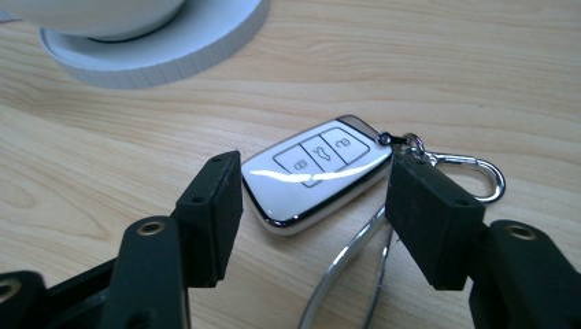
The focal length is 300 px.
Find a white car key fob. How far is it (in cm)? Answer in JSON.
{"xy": [315, 170], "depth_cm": 12.9}
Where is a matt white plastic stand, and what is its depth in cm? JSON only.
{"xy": [214, 25], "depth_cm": 19.6}
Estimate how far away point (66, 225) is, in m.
0.143
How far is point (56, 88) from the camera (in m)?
0.196
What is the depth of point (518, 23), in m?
0.196
